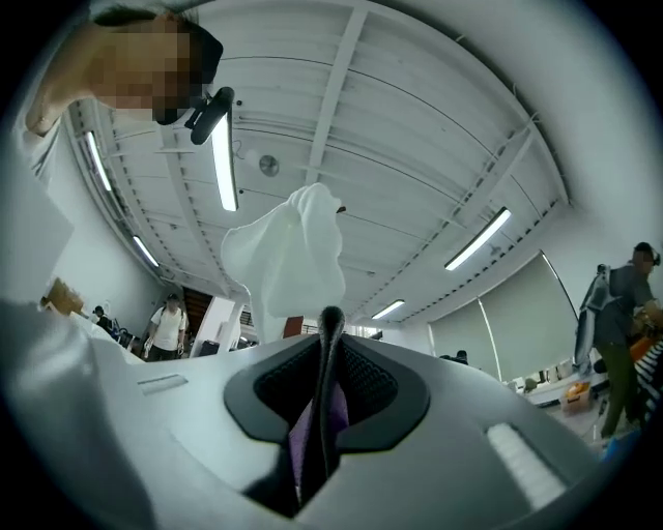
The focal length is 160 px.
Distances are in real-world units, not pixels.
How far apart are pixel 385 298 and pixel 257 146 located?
3.566 m

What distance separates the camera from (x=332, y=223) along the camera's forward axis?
26.4 centimetres

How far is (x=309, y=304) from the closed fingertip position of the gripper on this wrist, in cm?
11.8

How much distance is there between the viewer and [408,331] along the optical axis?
440.6 cm

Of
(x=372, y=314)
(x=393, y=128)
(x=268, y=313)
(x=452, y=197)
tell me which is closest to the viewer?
(x=268, y=313)

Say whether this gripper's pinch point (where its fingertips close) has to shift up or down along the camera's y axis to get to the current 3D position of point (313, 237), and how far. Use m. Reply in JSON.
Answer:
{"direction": "up", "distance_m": 0.087}

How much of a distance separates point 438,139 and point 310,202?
1755 mm

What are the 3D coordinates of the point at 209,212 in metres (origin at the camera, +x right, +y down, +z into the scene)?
(-1.897, -0.731, 2.013)

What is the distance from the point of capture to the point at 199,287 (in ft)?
12.825

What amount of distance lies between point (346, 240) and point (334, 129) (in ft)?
4.648

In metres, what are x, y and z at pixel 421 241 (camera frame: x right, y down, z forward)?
(1.323, -0.271, 2.150)

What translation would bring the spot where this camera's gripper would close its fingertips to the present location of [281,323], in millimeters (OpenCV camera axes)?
(-79, 55, 141)

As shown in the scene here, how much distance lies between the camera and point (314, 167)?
4.333ft

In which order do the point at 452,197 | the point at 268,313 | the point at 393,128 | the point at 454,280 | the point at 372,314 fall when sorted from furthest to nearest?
the point at 372,314
the point at 454,280
the point at 452,197
the point at 393,128
the point at 268,313

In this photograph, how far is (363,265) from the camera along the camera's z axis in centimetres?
269.4

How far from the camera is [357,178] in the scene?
155.1cm

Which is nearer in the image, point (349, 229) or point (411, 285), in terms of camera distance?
point (349, 229)

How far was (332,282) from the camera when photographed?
22.4cm

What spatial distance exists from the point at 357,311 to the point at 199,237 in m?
4.120

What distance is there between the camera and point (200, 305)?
4134mm

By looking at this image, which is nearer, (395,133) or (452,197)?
(395,133)

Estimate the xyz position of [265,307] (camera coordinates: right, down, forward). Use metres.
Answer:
(-0.099, 0.072, 0.218)

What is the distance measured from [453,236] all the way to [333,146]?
2020 mm

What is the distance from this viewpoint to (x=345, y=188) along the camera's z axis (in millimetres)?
1652

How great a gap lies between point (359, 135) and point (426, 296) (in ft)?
11.963

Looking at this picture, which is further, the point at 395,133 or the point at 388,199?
the point at 388,199

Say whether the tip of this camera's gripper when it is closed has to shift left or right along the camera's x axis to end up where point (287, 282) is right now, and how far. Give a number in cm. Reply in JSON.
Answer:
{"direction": "left", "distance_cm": 5.9}
